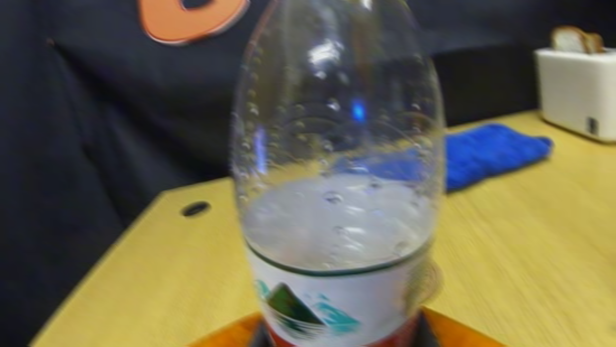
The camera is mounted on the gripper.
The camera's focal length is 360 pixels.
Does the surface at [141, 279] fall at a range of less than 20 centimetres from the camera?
No.
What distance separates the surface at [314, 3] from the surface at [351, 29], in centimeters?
1.3 centimetres.
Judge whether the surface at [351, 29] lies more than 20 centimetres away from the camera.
No.
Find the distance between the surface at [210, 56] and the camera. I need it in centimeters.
65.6 centimetres.
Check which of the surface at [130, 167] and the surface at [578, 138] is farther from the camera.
The surface at [130, 167].
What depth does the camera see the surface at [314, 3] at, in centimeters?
8.2 centimetres.
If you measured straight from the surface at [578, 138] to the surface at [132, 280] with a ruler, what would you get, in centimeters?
73.9 centimetres.
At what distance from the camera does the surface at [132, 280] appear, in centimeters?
41.3 centimetres.
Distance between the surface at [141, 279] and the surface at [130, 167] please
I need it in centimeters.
43.7 centimetres.
